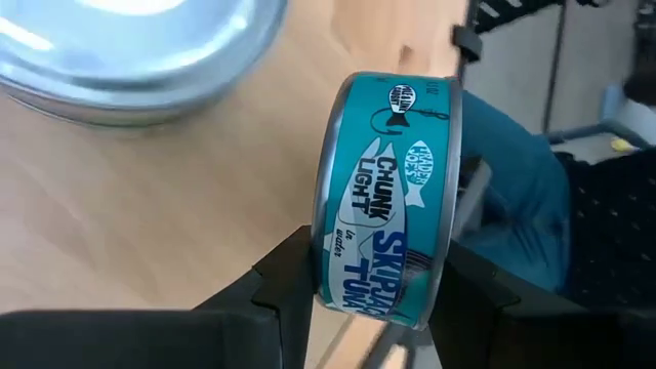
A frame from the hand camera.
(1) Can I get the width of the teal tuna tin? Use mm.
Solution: 34
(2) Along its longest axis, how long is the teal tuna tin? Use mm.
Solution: 68
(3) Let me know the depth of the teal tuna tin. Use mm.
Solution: 82
